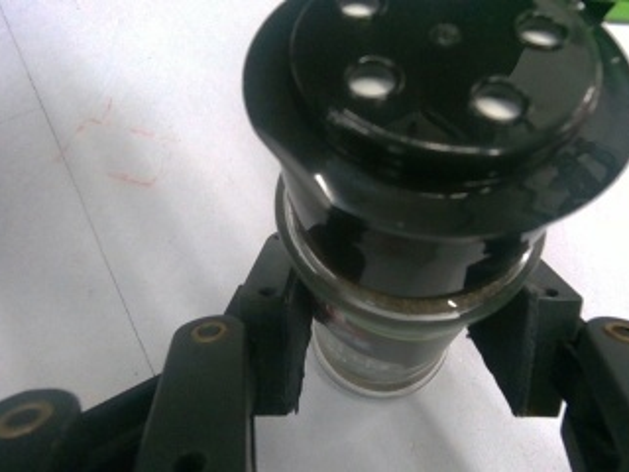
1. Please compare the spice jar at (407, 295) and the spot at pixel (16, 148) and say which is nearer to the camera. Reply in plain English.
The spice jar at (407, 295) is in front.
2. Please compare the spot at pixel (492, 345) and the spot at pixel (199, 160) and say which is nearer to the camera. Reply in plain English.
The spot at pixel (492, 345) is in front.
3. Please compare the spot at pixel (228, 376) and the spot at pixel (177, 290) and say which is nearer to the camera. Reply in plain English.
The spot at pixel (228, 376) is in front.
4. Please compare the spot at pixel (150, 193) and the spot at pixel (209, 299) and say which is nearer to the camera. Reply in plain English.
The spot at pixel (209, 299) is in front.
5. Roughly how far is the spot at pixel (150, 193) from the spice jar at (407, 295) in the actual scene? Reply in plain English.
Around 13.5 centimeters, point to point.
6. how far between the spot at pixel (177, 290) and the spot at pixel (492, 345)
Reply in plain English.
Somewhere around 10.2 centimeters.
